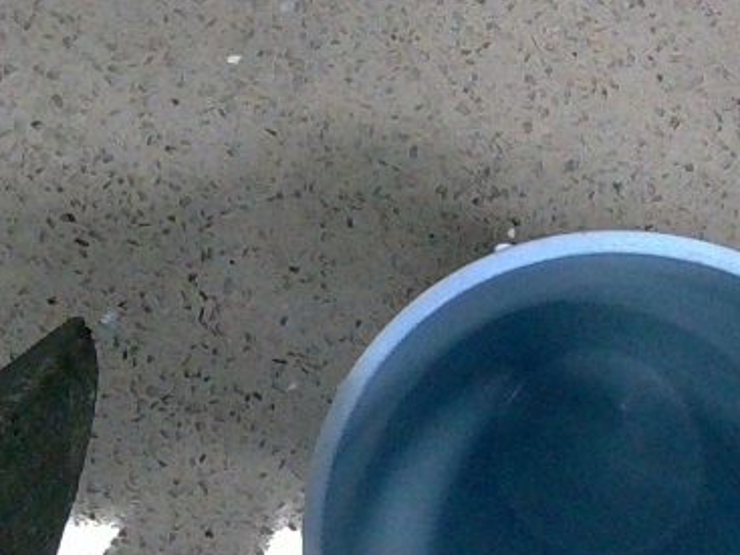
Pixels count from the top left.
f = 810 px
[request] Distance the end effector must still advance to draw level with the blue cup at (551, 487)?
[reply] 4.4 cm
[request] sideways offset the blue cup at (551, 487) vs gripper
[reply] 3.4 cm to the right
